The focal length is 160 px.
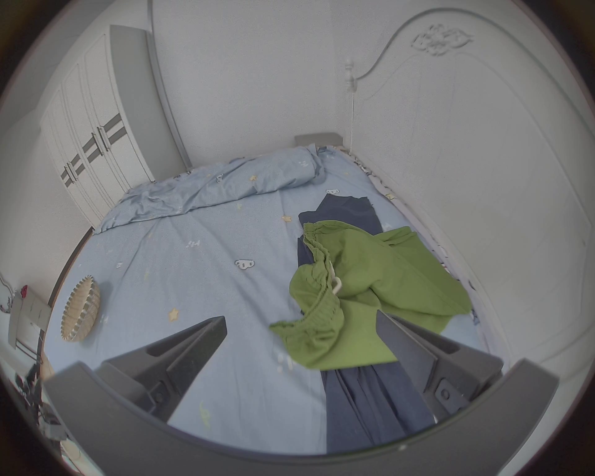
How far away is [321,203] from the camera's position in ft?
1.83

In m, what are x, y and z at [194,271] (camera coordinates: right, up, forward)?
(-0.289, -0.092, 0.405)

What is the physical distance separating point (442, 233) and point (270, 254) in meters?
0.50

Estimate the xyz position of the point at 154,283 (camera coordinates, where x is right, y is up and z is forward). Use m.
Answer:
(-0.435, -0.136, 0.381)

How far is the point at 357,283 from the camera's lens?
273 mm

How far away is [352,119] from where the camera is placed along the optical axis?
78.7cm

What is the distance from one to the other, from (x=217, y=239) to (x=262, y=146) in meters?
1.29

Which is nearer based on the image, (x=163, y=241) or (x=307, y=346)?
(x=307, y=346)

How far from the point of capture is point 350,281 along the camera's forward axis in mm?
278

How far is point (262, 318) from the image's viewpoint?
309mm

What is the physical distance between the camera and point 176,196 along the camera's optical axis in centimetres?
64.9

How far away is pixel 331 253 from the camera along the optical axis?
0.36 meters

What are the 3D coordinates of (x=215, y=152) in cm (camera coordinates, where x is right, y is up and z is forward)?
(-81.4, 87.0, 139.7)

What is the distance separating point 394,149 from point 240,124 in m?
1.36

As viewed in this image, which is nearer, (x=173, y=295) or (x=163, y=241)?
(x=173, y=295)

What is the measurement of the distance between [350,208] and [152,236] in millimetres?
799

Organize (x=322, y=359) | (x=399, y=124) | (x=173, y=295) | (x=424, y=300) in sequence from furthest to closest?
(x=399, y=124), (x=173, y=295), (x=424, y=300), (x=322, y=359)

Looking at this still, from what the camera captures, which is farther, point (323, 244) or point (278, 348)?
point (323, 244)

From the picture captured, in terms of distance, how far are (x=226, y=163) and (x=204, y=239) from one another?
0.51m

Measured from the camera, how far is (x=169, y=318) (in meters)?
0.31

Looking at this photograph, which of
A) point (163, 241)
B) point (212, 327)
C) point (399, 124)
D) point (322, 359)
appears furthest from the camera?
point (163, 241)

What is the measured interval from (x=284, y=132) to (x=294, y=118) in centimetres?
16.4

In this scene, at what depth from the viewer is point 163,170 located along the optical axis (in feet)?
3.60
